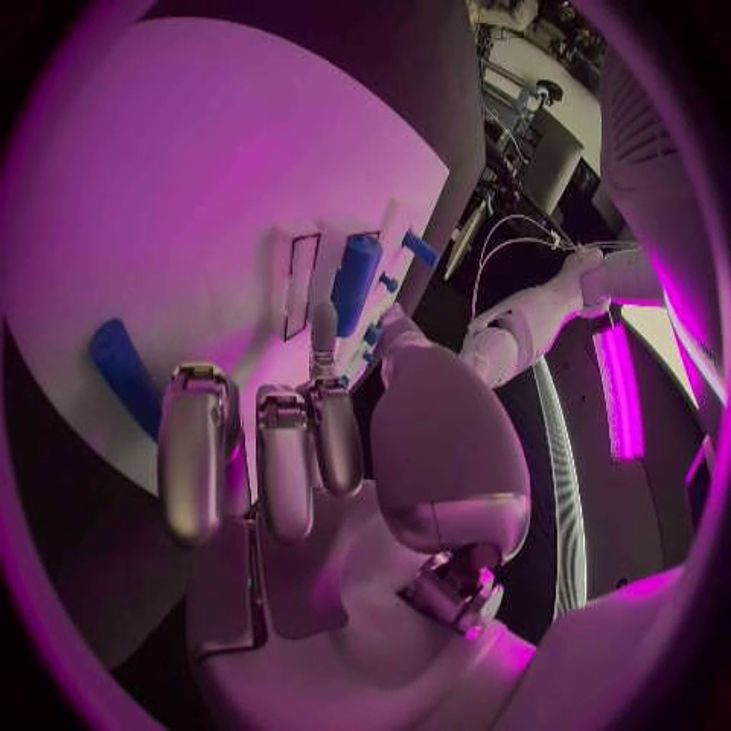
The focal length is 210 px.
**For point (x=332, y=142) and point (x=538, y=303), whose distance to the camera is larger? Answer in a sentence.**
That's point (x=538, y=303).

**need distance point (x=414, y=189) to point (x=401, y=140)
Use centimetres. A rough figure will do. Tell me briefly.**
~7 cm

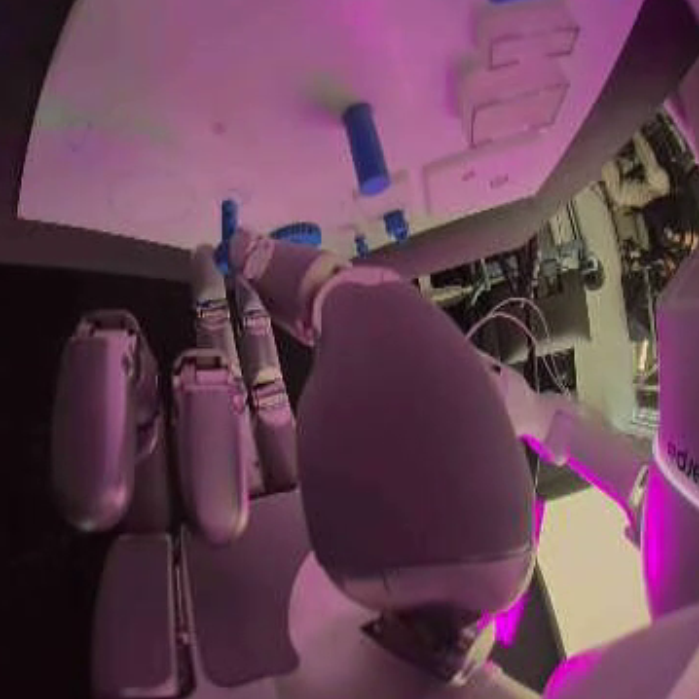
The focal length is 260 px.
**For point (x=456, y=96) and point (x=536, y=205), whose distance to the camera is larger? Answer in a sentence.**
That's point (x=536, y=205).

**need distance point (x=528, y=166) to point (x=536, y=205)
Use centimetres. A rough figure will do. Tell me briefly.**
~18 cm

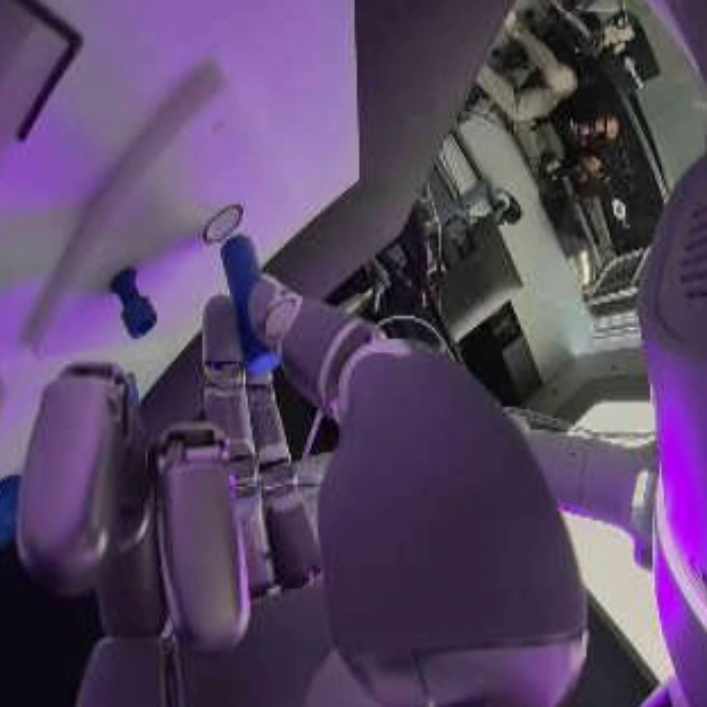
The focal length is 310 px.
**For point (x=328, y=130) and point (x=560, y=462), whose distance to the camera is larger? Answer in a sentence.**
That's point (x=560, y=462).

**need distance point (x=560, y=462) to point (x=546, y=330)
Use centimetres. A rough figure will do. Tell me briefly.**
~315 cm

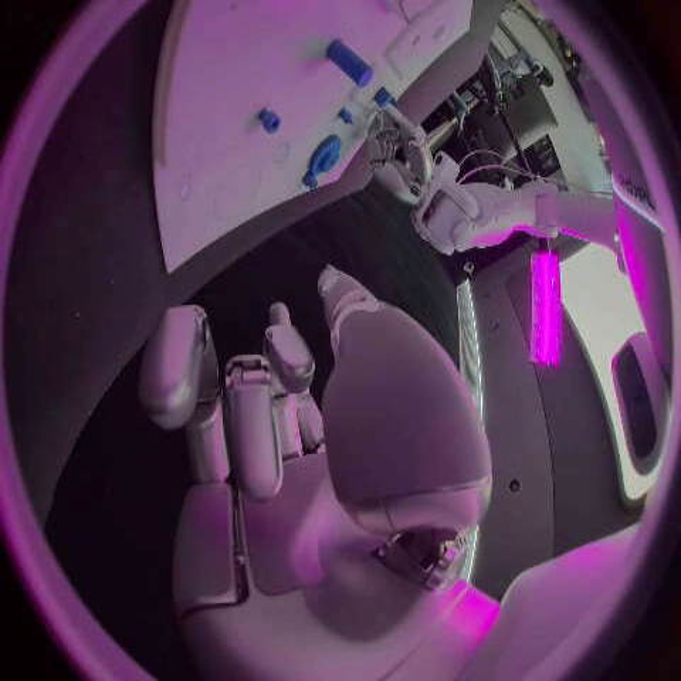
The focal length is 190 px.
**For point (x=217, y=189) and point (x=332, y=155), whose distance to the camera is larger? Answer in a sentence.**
That's point (x=332, y=155).

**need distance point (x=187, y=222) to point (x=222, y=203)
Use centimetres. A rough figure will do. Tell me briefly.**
~4 cm

